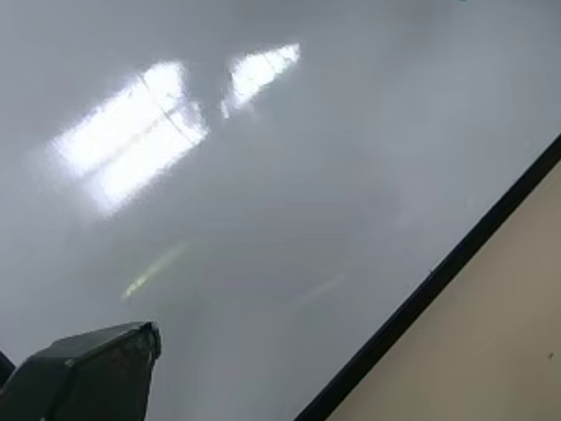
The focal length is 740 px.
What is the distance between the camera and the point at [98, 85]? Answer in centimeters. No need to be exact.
The depth is 15 cm.
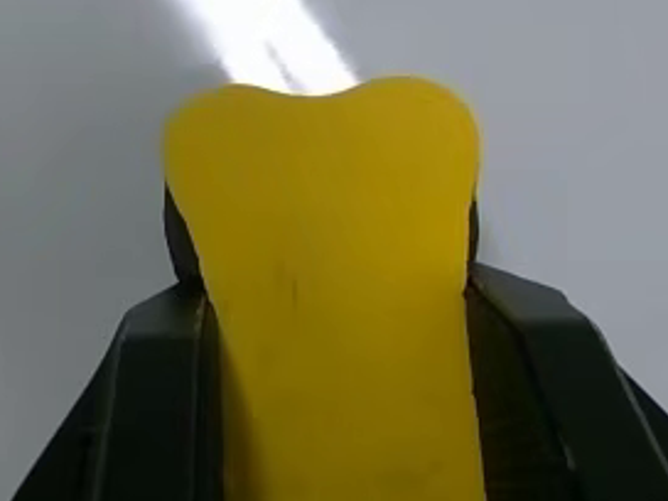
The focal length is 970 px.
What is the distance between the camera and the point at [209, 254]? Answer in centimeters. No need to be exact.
The depth is 9 cm.
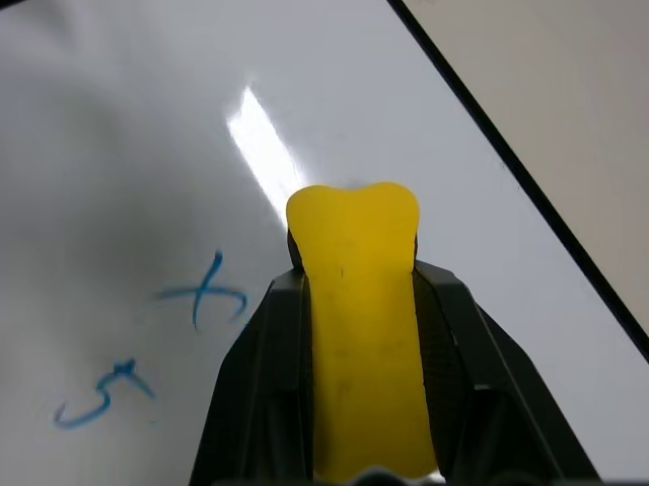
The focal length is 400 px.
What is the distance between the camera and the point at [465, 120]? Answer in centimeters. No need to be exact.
The depth is 14 cm.
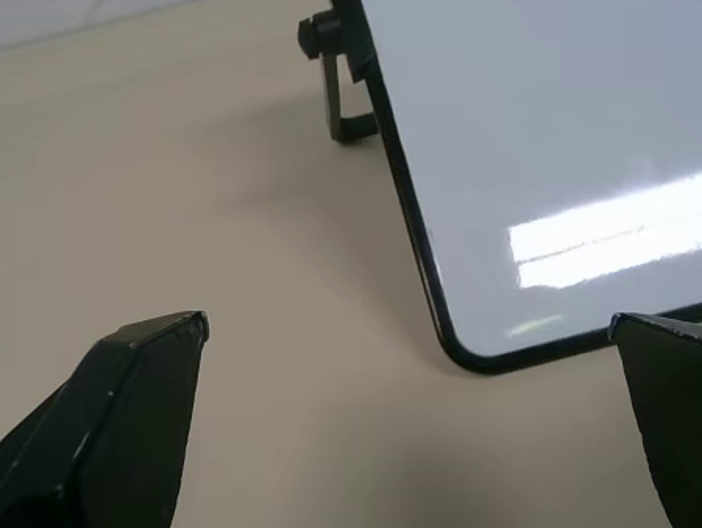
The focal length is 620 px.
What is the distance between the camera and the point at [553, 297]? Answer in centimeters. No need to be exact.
The depth is 17 cm.
